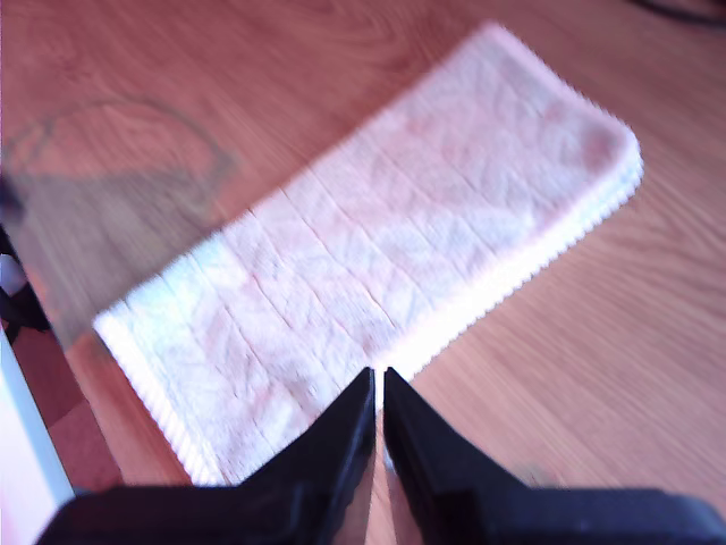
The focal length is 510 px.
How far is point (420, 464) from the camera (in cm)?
8.4
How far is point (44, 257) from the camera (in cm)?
32.8
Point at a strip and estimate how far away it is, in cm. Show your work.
Pixel: (374, 260)
Endpoints: (158, 418), (584, 100)
Size in pixels = √((584 - 158)² + (418 - 100)²) = 532 px
Physical size ≈ 27.9 cm
Depth = focal length · physical size / size in pixels = 510 · 27.9 / 532 = 26.7 cm
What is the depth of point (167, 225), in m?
0.322
